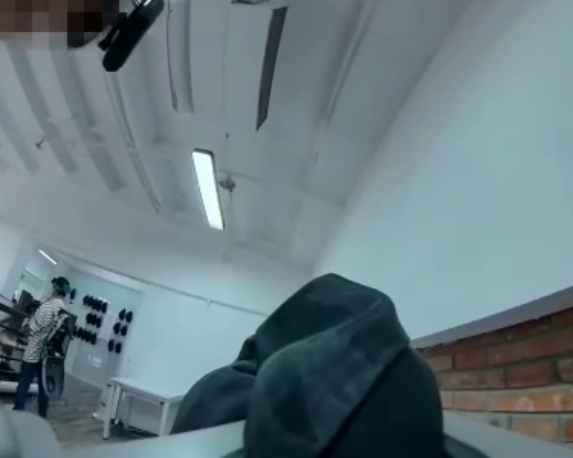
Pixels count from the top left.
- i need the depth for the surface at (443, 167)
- 683 millimetres
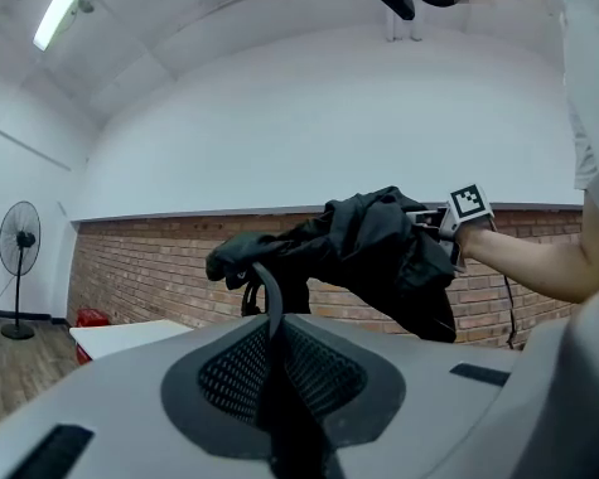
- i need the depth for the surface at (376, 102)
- 884 millimetres
